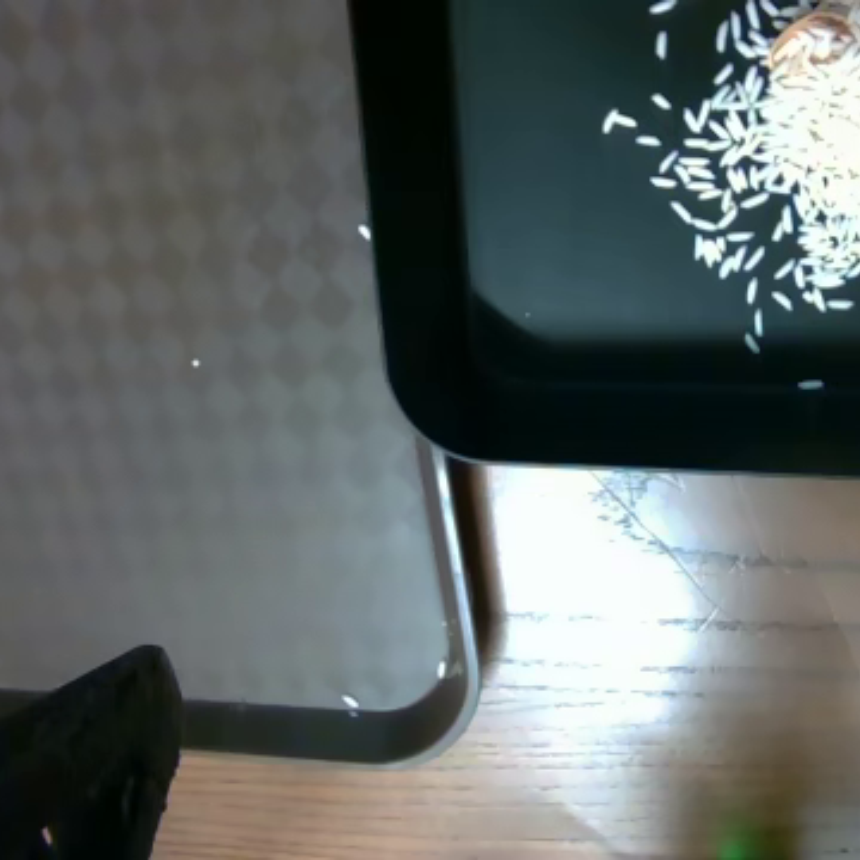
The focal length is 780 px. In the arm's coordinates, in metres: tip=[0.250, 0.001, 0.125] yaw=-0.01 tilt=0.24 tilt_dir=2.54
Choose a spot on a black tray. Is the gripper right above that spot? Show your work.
Black tray: pixel (567, 357)
Going straight down, the gripper lands at: (639, 429)
Offset right in the picture ≈ -0.023 m
Offset up in the picture ≈ 0.015 m
Picture right, in the arm's axes = (cos(yaw), sin(yaw)) = (cos(-0.01), sin(-0.01)) = (1.000, -0.010)
Picture up, in the arm's axes = (-sin(yaw), cos(yaw)) = (0.010, 1.000)
Move = offset right · picture right + offset up · picture up = -0.023 · (1.000, -0.010) + 0.015 · (0.010, 1.000) = (-0.023, 0.015) m
Goal = tip + move = (0.250, 0.001) + (-0.023, 0.015) = (0.227, 0.016) m
Distance to move = √((-0.023)² + 0.015²) = 0.027 m
Lined up (within 0.02 m)? 0.027 ≥ 0.02, so no
